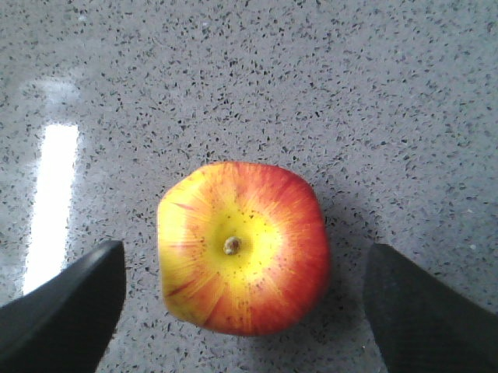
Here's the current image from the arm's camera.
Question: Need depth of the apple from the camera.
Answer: 13.3 cm

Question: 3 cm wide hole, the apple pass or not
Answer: no

